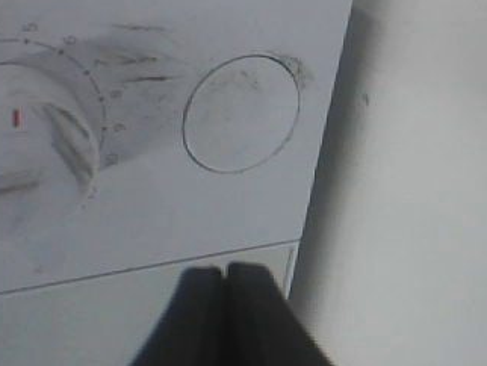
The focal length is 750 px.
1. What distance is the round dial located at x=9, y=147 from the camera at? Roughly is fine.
It's 16 centimetres away.
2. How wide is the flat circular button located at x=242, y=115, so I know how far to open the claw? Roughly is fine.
3 centimetres or so.
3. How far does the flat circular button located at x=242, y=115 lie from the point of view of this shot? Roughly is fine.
Roughly 20 centimetres from the viewpoint.
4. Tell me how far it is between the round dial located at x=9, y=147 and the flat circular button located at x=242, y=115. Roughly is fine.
Around 7 centimetres, point to point.
